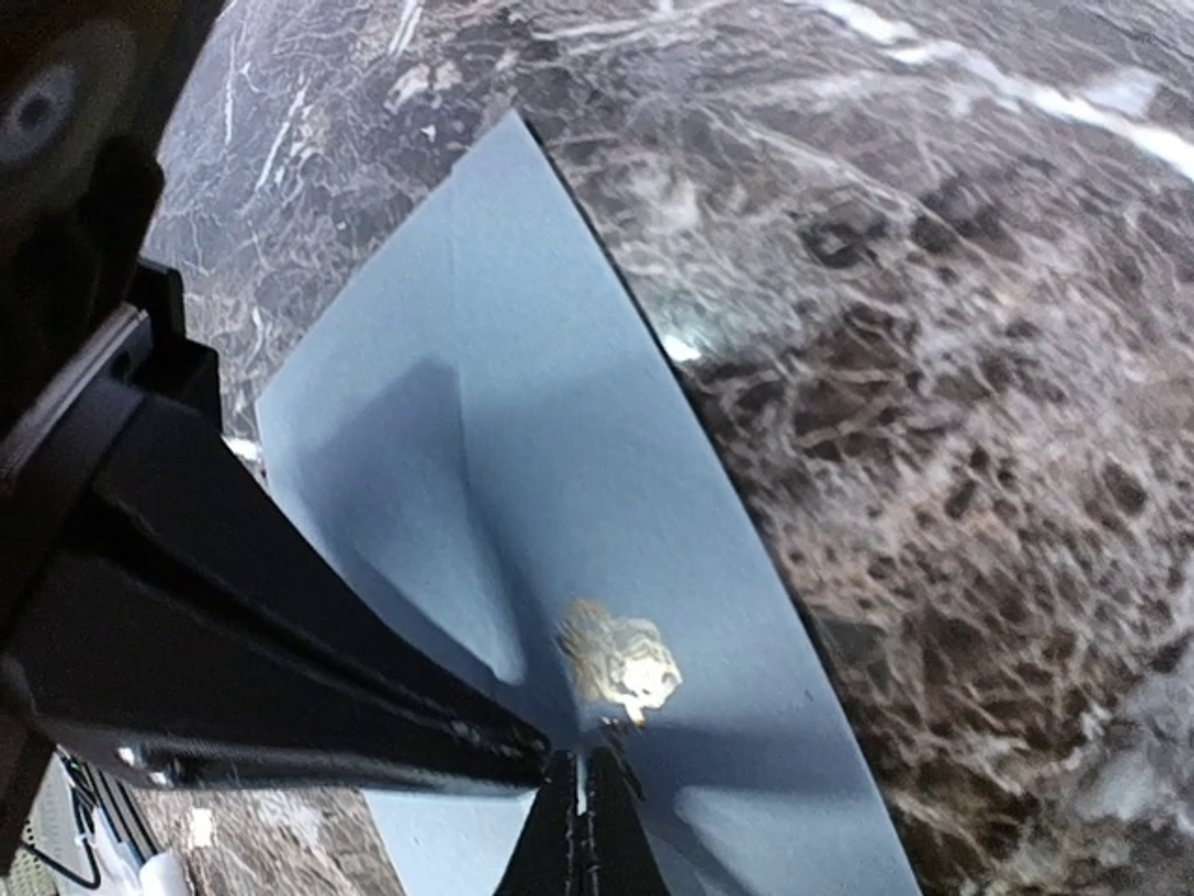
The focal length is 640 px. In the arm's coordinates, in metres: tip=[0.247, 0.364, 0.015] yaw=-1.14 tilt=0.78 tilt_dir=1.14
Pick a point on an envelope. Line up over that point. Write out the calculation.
Envelope: pixel (487, 447)
Spot straight below the gripper: (599, 764)
Offset right in the image ≈ -0.022 m
Offset up in the image ≈ 0.054 m
Image right, in the arm's axes = (cos(yaw), sin(yaw)) = (cos(-1.14), sin(-1.14)) = (0.418, -0.909)
Image up, in the arm's axes = (-sin(yaw), cos(yaw)) = (0.909, 0.418)
Move = offset right × image right + offset up × image up = -0.022 × (0.418, -0.909) + 0.054 × (0.909, 0.418) = (0.040, 0.043) m
Goal = tip + move = (0.247, 0.364) + (0.040, 0.043) = (0.287, 0.407) m
Distance to move = √(0.040² + 0.043²) = 0.059 m
Lined up before moving (within 0.02 m)? 0.059 ≥ 0.02, so no
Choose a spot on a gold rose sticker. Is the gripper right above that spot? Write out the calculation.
Gold rose sticker: pixel (620, 661)
Spot straight below the gripper: (599, 764)
Offset right in the image ≈ 0.005 m
Offset up in the image ≈ 0.019 m
Image right, in the arm's axes = (cos(yaw), sin(yaw)) = (cos(-1.14), sin(-1.14)) = (0.418, -0.909)
Image up, in the arm's axes = (-sin(yaw), cos(yaw)) = (0.909, 0.418)
Move = offset right × image right + offset up × image up = 0.005 × (0.418, -0.909) + 0.019 × (0.909, 0.418) = (0.019, 0.003) m
Goal = tip + move = (0.247, 0.364) + (0.019, 0.003) = (0.266, 0.367) m
Distance to move = √(0.019² + 0.003²) = 0.019 m
Lined up (within 0.02 m)? 0.019 < 0.02, so yes
